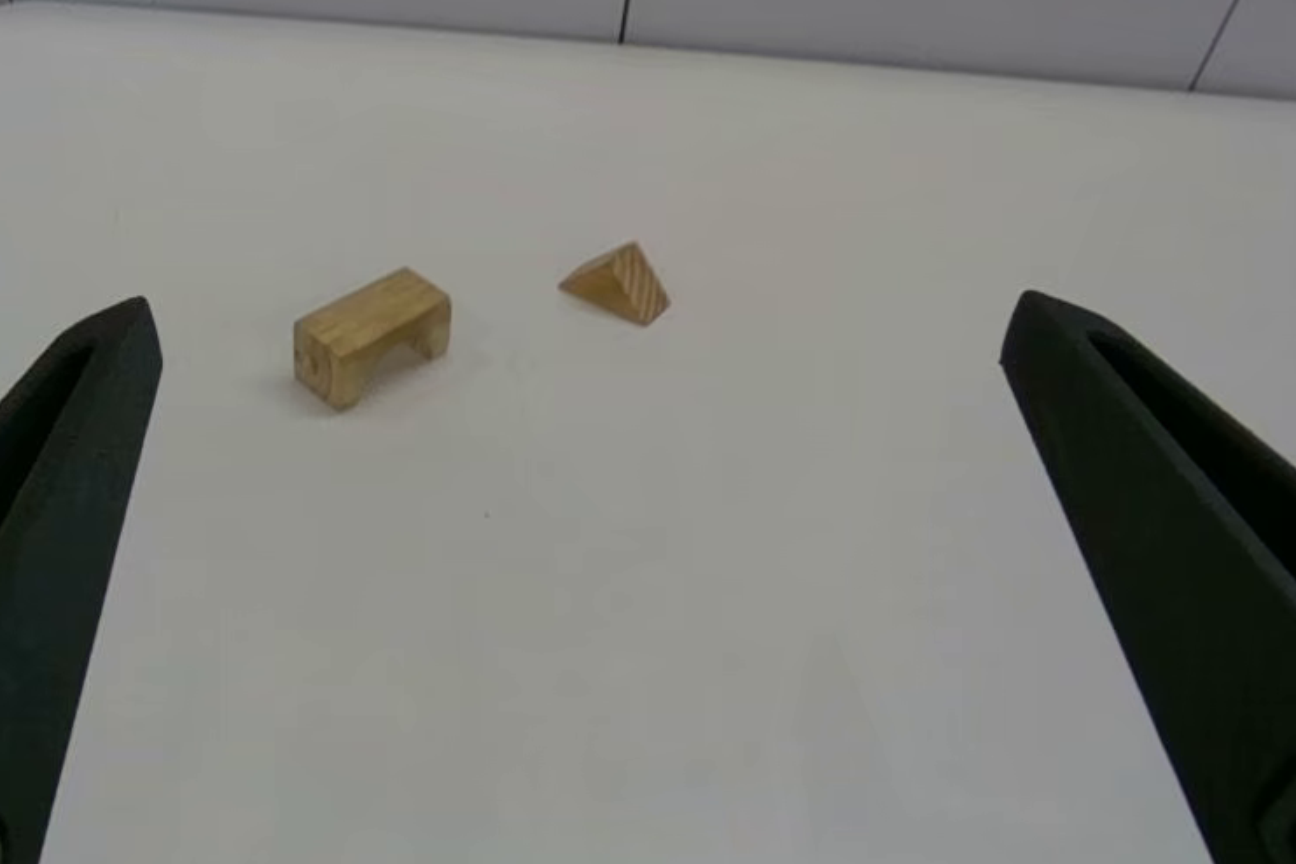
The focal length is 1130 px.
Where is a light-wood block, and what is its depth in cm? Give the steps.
Location: (394, 313)
Edges: (298, 378), (445, 294)
Size in pixels = √((445 - 298)² + (378 - 294)²) = 169 px
Actual size ≈ 6.8 cm
Distance from the camera = focal length · actual size / size in pixels = 1130 · 6.8 / 169 = 45.5 cm
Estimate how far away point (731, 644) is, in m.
0.377
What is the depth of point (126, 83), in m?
0.641
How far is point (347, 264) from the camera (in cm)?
52.2
